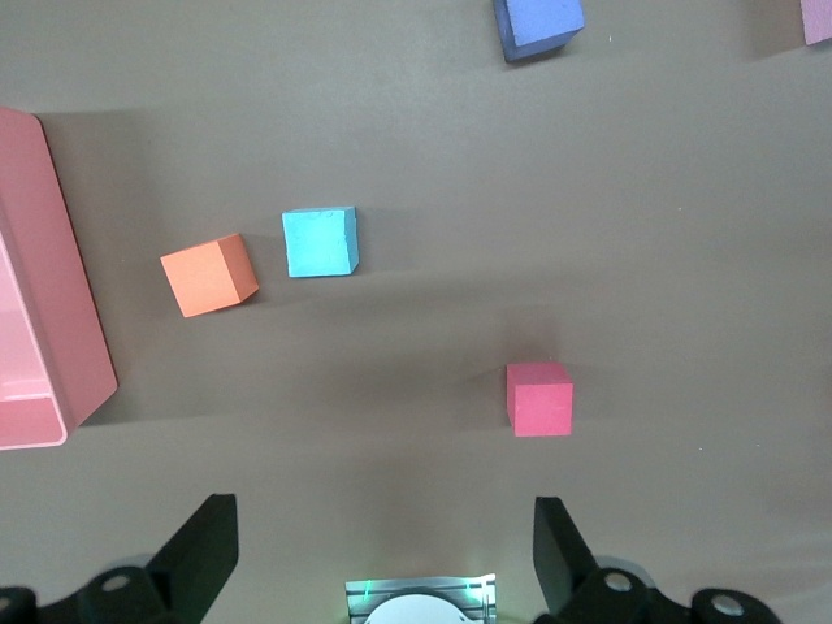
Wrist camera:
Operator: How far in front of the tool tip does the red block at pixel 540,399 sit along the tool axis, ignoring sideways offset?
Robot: about 349 millimeters
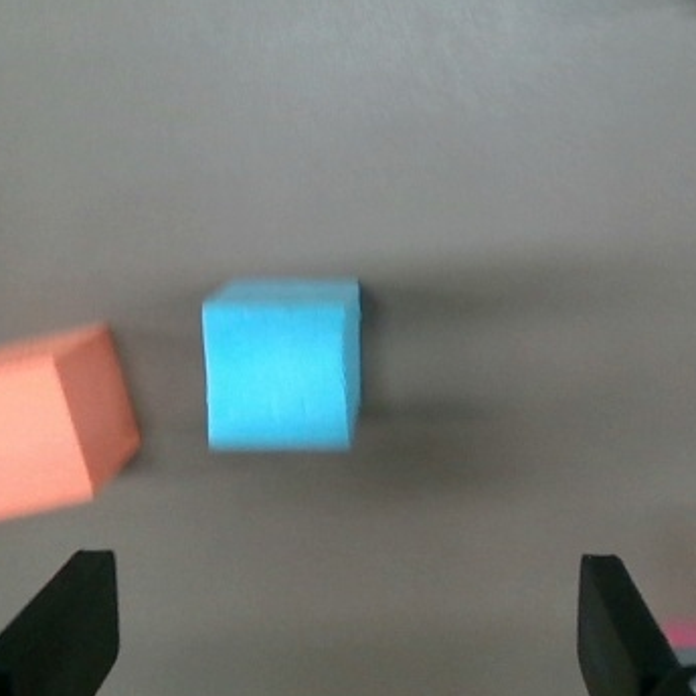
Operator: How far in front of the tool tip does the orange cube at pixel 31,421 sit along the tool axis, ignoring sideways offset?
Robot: about 160 millimeters
